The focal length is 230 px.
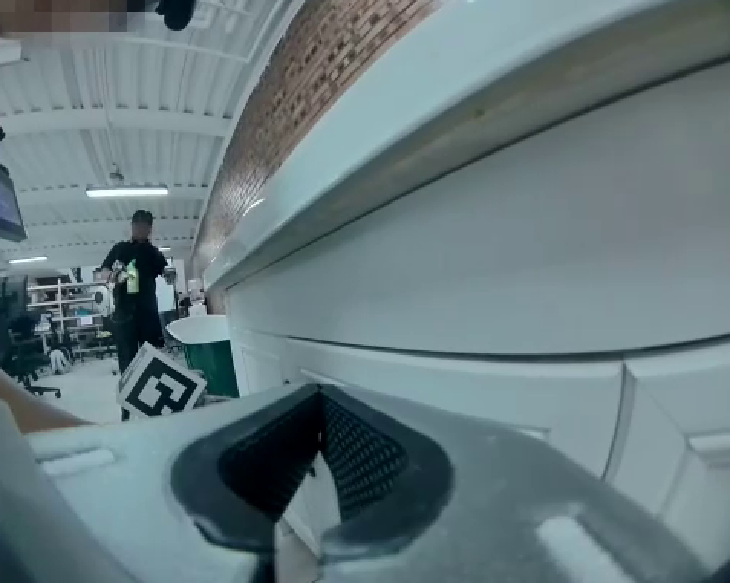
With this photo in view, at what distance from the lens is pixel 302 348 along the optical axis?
244 mm

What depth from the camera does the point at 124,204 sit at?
2501 millimetres

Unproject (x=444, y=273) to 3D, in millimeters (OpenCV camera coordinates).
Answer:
(41, -9, 120)

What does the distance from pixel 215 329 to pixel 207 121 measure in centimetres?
229.7

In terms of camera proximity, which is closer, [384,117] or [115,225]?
[384,117]

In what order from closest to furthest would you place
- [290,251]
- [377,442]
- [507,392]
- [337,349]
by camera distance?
1. [377,442]
2. [507,392]
3. [337,349]
4. [290,251]

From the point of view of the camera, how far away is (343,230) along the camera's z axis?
17.1cm

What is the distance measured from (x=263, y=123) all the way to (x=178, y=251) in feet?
12.81

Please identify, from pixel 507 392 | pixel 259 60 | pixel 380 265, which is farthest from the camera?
pixel 259 60

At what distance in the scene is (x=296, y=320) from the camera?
0.810 feet

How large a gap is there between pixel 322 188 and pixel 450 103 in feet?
0.25

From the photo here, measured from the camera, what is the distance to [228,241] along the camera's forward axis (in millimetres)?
270

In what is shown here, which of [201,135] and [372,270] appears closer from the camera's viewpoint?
[372,270]

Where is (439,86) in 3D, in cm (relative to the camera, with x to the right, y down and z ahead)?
(2.9, -6.9, 6.3)

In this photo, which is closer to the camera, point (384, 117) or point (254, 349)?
point (384, 117)

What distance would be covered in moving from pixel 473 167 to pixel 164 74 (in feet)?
9.20

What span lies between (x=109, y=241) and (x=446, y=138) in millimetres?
5897

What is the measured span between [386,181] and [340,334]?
125 mm

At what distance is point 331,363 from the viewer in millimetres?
206

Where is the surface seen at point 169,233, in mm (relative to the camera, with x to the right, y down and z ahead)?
(-3864, -1106, 3494)

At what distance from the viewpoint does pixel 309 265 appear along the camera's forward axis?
21.3 cm

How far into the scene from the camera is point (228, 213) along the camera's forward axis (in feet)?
6.53

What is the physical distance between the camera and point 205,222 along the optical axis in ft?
10.01
